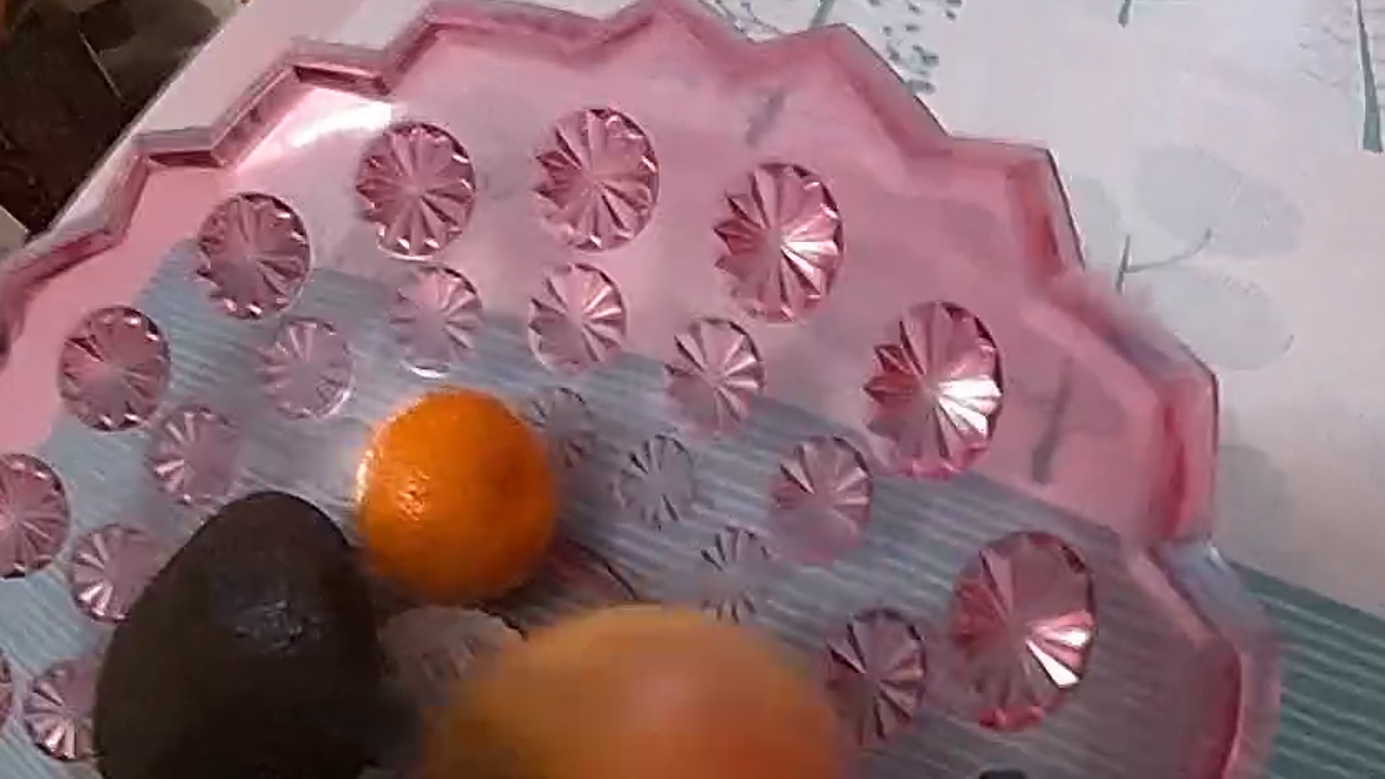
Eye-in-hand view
point-to-point distance the pink scalloped tray located at [830, 378]–the tangerine located at [453, 483]: 3 in.
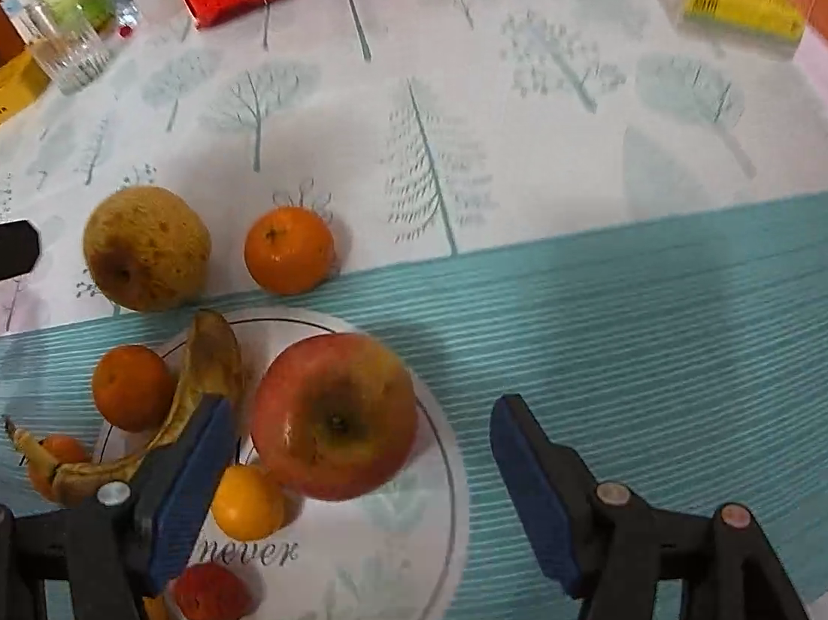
point-to-point distance the red-yellow apple located at [332, 415]–the small red fruit located at [211, 598]: 4 in.
